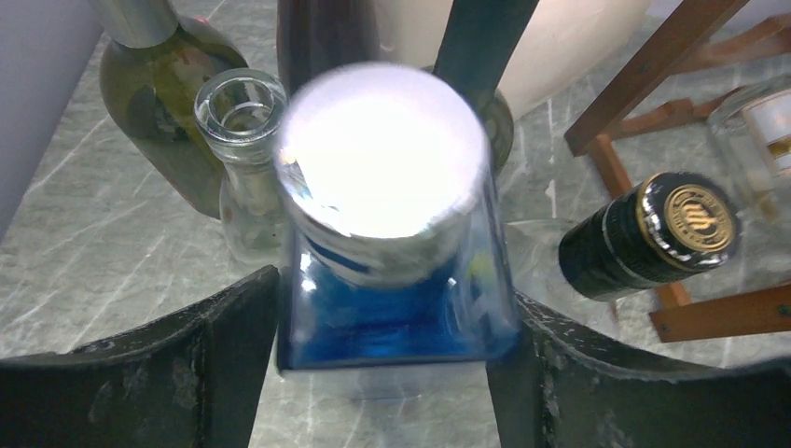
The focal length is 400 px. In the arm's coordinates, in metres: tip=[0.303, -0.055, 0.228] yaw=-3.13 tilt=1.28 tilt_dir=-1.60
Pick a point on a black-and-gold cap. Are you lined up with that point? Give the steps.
Black-and-gold cap: at (658, 233)
Going straight down, the gripper lands at: (377, 273)
Error right in the picture ≈ 0.067 m
Error up in the picture ≈ -0.003 m
Picture right, in the arm's axes = (cos(yaw), sin(yaw)) = (cos(-3.13), sin(-3.13)) = (-1.000, -0.012)
Picture up, in the arm's axes = (-sin(yaw), cos(yaw)) = (0.012, -1.000)
Move = error right × picture right + error up × picture up = 0.067 × (-1.000, -0.012) + (-0.003) × (0.012, -1.000) = (-0.067, 0.002) m
Goal = tip + move = (0.303, -0.055) + (-0.067, 0.002) = (0.236, -0.053) m
Distance to move = √((-0.067)² + 0.002²) = 0.067 m
Lined up (within 0.02 m)? 0.067 ≥ 0.02, so no
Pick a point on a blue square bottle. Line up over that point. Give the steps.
Blue square bottle: at (392, 308)
Going straight down, the gripper lands at: (377, 273)
Error right in the picture ≈ 0.003 m
Error up in the picture ≈ -0.017 m
Picture right, in the arm's axes = (cos(yaw), sin(yaw)) = (cos(-3.13), sin(-3.13)) = (-1.000, -0.012)
Picture up, in the arm's axes = (-sin(yaw), cos(yaw)) = (0.012, -1.000)
Move = error right × picture right + error up × picture up = 0.003 × (-1.000, -0.012) + (-0.017) × (0.012, -1.000) = (-0.003, 0.017) m
Goal = tip + move = (0.303, -0.055) + (-0.003, 0.017) = (0.300, -0.038) m
Distance to move = √((-0.003)² + 0.017²) = 0.017 m
Lined up already (within 0.02 m)? 0.017 < 0.02, so yes
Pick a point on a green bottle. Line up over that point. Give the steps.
Green bottle: at (163, 103)
Going straight down, the gripper lands at: (377, 273)
Error right in the picture ≈ -0.101 m
Error up in the picture ≈ 0.084 m
Picture right, in the arm's axes = (cos(yaw), sin(yaw)) = (cos(-3.13), sin(-3.13)) = (-1.000, -0.012)
Picture up, in the arm's axes = (-sin(yaw), cos(yaw)) = (0.012, -1.000)
Move = error right × picture right + error up × picture up = -0.101 × (-1.000, -0.012) + 0.084 × (0.012, -1.000) = (0.102, -0.083) m
Goal = tip + move = (0.303, -0.055) + (0.102, -0.083) = (0.405, -0.138) m
Distance to move = √(0.102² + (-0.083)²) = 0.132 m
Lined up already (within 0.02 m)? 0.132 ≥ 0.02, so no
